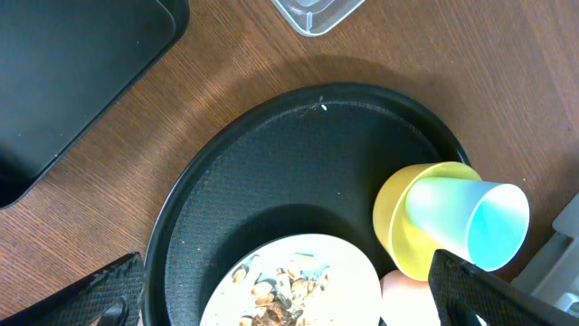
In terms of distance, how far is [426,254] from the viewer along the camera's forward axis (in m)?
0.30

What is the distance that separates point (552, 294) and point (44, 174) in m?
0.55

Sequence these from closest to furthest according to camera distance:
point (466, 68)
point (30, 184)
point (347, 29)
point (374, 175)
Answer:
1. point (30, 184)
2. point (347, 29)
3. point (374, 175)
4. point (466, 68)

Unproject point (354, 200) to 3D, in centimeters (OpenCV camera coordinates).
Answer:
(6.6, 3.8, 30.3)

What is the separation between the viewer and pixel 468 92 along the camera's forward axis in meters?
0.33

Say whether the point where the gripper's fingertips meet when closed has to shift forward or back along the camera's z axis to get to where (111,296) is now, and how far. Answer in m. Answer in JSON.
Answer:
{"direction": "back", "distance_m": 0.018}

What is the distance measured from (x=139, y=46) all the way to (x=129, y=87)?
0.102 feet

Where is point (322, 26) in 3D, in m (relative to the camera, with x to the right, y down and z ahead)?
(0.028, -0.120, 0.258)

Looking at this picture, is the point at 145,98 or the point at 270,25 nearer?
the point at 145,98

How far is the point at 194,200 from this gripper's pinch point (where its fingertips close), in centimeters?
17.5

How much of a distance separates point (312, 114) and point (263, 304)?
184 mm

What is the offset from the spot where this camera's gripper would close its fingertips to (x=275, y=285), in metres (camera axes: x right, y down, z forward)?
(-0.013, 0.083, 0.184)

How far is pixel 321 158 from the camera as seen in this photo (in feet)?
0.93

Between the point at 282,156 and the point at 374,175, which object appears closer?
the point at 282,156

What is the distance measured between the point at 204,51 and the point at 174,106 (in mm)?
50

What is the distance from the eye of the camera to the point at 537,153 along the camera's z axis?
391 mm

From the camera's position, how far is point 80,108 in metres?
0.21

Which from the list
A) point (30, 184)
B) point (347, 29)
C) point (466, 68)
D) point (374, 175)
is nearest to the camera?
point (30, 184)

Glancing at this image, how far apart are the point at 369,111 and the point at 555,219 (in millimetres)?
363

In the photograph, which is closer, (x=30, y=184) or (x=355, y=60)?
(x=30, y=184)

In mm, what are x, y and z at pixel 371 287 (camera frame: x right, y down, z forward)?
(84, 129, 304)

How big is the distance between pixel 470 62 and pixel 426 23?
0.249ft

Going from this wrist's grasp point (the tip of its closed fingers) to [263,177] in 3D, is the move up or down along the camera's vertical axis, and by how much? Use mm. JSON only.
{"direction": "up", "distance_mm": 21}

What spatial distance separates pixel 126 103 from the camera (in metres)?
0.22

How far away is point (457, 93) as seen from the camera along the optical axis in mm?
329

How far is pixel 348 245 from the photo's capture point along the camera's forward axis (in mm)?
287

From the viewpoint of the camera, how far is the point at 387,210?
11.00 inches
